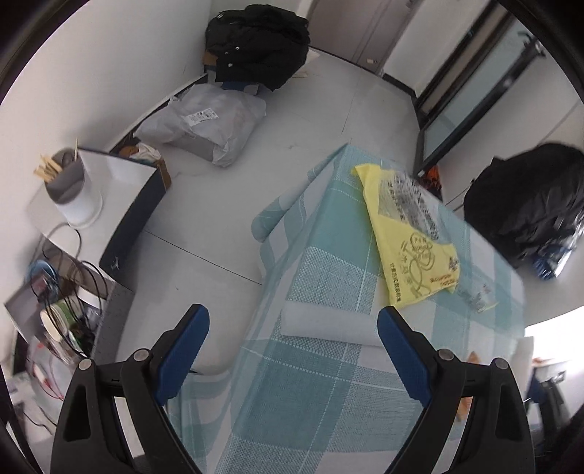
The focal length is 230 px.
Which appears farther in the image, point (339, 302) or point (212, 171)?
point (212, 171)

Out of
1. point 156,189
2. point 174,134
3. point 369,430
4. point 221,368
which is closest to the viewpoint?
point 369,430

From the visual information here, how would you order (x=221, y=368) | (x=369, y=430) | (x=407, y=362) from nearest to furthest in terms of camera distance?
1. (x=407, y=362)
2. (x=369, y=430)
3. (x=221, y=368)

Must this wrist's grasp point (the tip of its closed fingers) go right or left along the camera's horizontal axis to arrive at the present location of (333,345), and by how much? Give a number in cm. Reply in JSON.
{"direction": "right", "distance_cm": 2.9}

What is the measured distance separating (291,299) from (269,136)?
806mm

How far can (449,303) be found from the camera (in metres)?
0.182

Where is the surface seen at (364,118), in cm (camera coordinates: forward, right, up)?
(106.5, 40.9, 73.4)

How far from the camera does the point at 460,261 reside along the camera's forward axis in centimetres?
20.9

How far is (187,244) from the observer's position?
558mm

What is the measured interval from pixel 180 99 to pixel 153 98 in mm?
112

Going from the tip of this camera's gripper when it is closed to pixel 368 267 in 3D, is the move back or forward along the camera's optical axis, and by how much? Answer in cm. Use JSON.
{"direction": "forward", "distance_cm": 3.9}

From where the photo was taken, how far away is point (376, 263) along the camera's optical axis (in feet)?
0.569

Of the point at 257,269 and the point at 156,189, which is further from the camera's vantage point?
the point at 257,269

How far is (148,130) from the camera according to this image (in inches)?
20.18

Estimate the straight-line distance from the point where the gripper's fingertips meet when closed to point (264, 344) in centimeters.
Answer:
3.5

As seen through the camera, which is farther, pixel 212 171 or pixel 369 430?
pixel 212 171

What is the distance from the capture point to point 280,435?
0.108 m

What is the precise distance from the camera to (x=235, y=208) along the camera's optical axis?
63.7 centimetres

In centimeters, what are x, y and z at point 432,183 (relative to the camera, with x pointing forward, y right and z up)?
(87.7, 66.2, 30.5)

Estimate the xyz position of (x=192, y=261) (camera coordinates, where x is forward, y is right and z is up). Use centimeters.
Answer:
(54.7, -25.8, -3.2)

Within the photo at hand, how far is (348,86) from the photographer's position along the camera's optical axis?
1222mm

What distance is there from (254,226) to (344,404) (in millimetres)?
384

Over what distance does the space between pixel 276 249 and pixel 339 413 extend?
11.52 inches

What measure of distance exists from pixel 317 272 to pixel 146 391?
128mm

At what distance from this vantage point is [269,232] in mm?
429

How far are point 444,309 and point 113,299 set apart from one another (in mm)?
563

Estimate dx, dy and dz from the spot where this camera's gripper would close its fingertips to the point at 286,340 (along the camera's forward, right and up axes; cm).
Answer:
(0.3, -0.3, -2.3)
